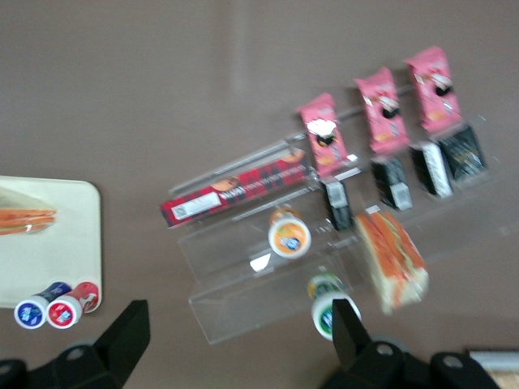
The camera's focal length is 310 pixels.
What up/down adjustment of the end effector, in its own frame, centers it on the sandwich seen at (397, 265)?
down: 5.2 cm

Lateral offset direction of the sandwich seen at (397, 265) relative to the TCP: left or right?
right

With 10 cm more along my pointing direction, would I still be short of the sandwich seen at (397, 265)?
yes

